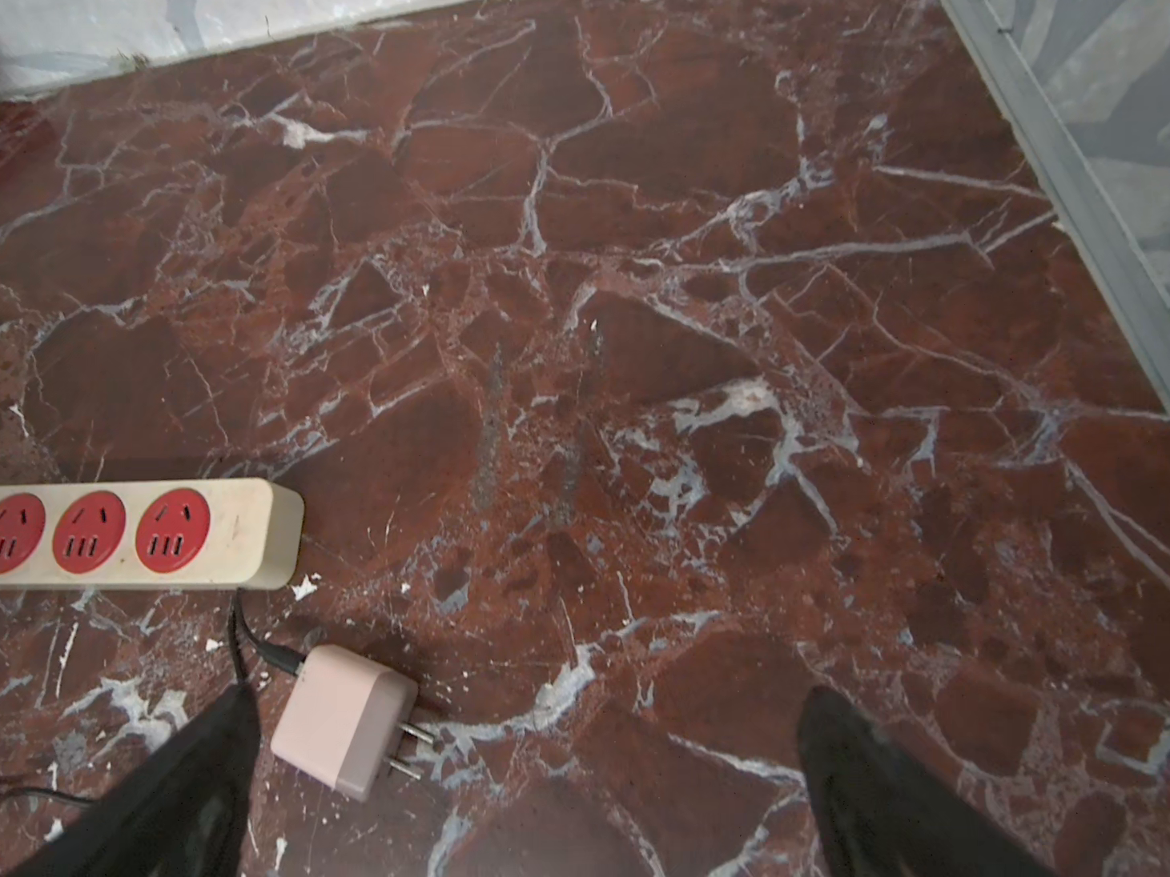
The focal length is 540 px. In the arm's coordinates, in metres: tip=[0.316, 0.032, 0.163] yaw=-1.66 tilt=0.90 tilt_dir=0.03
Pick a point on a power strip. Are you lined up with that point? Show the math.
Power strip: pixel (154, 534)
Going straight down, the gripper lands at: (581, 683)
Error right in the picture ≈ -0.197 m
Error up in the picture ≈ 0.059 m
Picture right, in the arm's axes = (cos(yaw), sin(yaw)) = (cos(-1.66), sin(-1.66)) = (-0.089, -0.996)
Picture up, in the arm's axes = (-sin(yaw), cos(yaw)) = (0.996, -0.089)
Move = error right × picture right + error up × picture up = -0.197 × (-0.089, -0.996) + 0.059 × (0.996, -0.089) = (0.076, 0.191) m
Goal = tip + move = (0.316, 0.032) + (0.076, 0.191) = (0.392, 0.223) m
Length of the move = √(0.076² + 0.191²) = 0.206 m
Lined up (within 0.02 m)? 0.206 ≥ 0.02, so no
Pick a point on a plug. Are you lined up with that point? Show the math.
Plug: pixel (342, 725)
Going straight down, the gripper lands at: (581, 683)
Error right in the picture ≈ -0.095 m
Error up in the picture ≈ -0.015 m
Picture right, in the arm's axes = (cos(yaw), sin(yaw)) = (cos(-1.66), sin(-1.66)) = (-0.089, -0.996)
Picture up, in the arm's axes = (-sin(yaw), cos(yaw)) = (0.996, -0.089)
Move = error right × picture right + error up × picture up = -0.095 × (-0.089, -0.996) + (-0.015) × (0.996, -0.089) = (-0.006, 0.096) m
Goal = tip + move = (0.316, 0.032) + (-0.006, 0.096) = (0.310, 0.128) m
Length of the move = √((-0.006)² + 0.096²) = 0.096 m
Lined up (within 0.02 m)? 0.096 ≥ 0.02, so no
